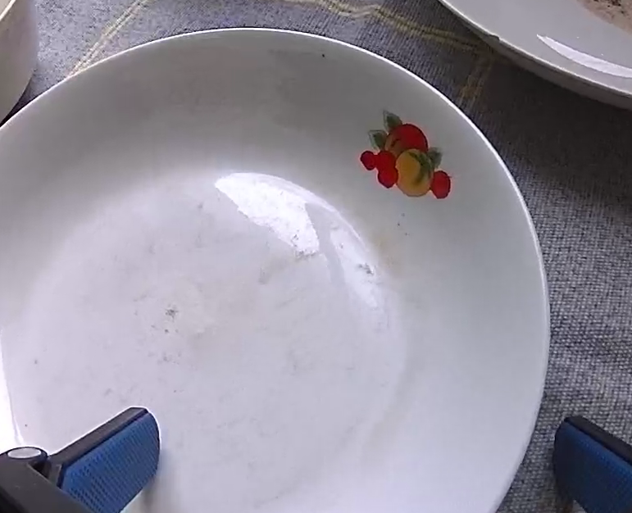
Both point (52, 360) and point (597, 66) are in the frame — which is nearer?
point (52, 360)

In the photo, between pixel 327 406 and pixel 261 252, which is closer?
pixel 327 406

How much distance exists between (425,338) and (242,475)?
5.8 centimetres

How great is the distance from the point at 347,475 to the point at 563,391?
0.062 meters

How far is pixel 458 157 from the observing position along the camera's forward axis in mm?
156

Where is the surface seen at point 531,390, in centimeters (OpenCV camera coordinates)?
(4.5, 2.8, 12.0)

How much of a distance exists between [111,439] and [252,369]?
0.160ft

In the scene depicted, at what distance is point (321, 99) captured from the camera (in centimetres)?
17.8

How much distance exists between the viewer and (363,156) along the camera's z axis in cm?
17.6

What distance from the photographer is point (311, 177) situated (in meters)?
0.182

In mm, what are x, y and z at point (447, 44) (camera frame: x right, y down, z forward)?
(47, -79, 214)

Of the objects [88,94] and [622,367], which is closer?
[622,367]

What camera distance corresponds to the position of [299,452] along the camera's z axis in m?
0.147

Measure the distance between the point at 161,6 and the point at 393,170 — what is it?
14.2 cm

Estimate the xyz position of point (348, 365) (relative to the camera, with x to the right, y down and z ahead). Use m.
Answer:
(0.008, 0.028, 0.156)

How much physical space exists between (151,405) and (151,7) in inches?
6.81

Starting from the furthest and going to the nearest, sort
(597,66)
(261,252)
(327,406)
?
1. (597,66)
2. (261,252)
3. (327,406)

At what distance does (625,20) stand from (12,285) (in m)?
0.242

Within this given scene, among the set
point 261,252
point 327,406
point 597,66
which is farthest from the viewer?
point 597,66

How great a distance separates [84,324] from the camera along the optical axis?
17.0cm

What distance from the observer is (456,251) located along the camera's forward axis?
15.4cm

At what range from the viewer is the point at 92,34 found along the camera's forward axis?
241 mm

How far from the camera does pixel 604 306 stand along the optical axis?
6.30 inches
